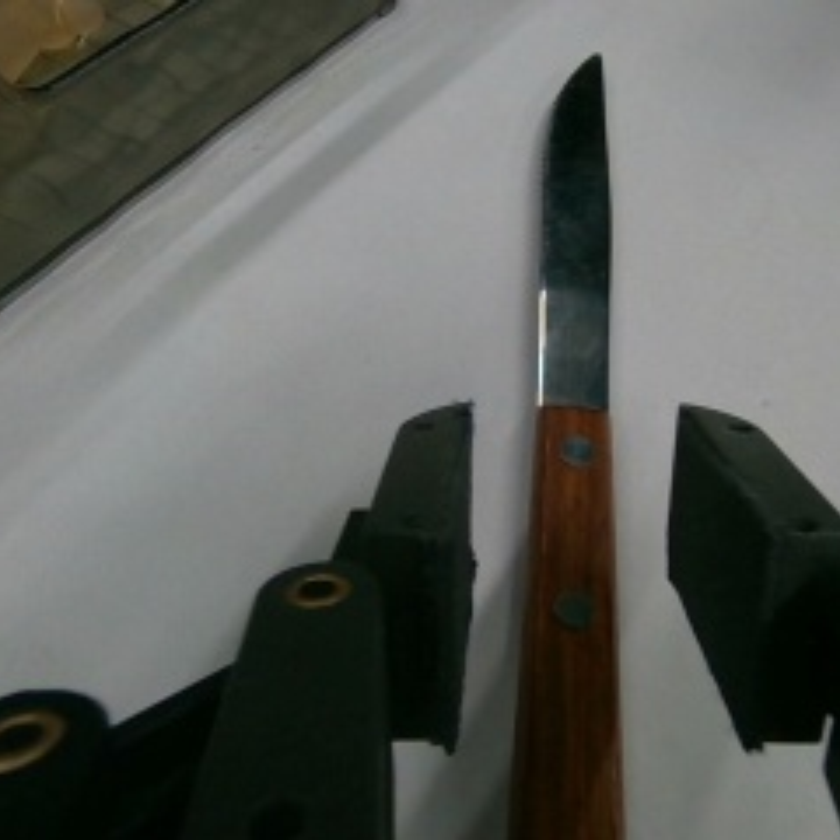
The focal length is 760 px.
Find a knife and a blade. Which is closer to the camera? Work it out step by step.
Knife: pixel (565, 740), depth ≈ 10.5 cm
Blade: pixel (575, 180), depth ≈ 17.0 cm
Compare the depths: 10.5 < 17.0
Answer: knife
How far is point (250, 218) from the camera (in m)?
0.16
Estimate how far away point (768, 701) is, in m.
0.07
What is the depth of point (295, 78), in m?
0.19
